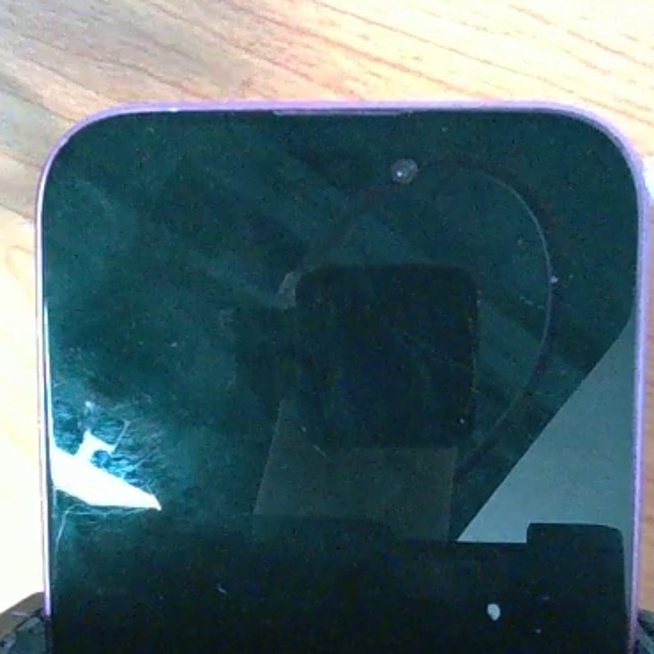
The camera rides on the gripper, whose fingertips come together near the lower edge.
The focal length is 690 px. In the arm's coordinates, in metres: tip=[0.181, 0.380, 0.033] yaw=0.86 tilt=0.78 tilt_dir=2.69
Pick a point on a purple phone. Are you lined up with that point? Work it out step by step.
Purple phone: pixel (343, 331)
Going straight down, the gripper lands at: (344, 633)
Error right in the picture ~ 0.007 m
Error up in the picture ~ 0.033 m
Picture right, in the arm's axes = (cos(yaw), sin(yaw)) = (cos(0.86), sin(0.86)) = (0.652, 0.758)
Picture up, in the arm's axes = (-sin(yaw), cos(yaw)) = (-0.758, 0.652)
Move = error right * picture right + error up * picture up = 0.007 * (0.652, 0.758) + 0.033 * (-0.758, 0.652) = (-0.020, 0.027) m
Target = tip + move = (0.181, 0.380) + (-0.020, 0.027) = (0.161, 0.407) m
Distance to move = sqrt((-0.020)**2 + 0.027**2) = 0.034 m
Lined up (within 0.02 m)? 0.034 >= 0.02, so no
